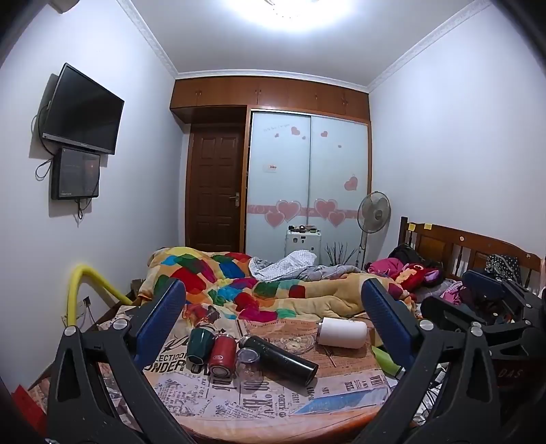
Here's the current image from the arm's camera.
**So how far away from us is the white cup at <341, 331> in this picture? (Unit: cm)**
roughly 48.7 cm

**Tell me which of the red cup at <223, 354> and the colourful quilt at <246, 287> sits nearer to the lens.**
the red cup

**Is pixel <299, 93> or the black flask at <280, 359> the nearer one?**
the black flask at <280, 359>

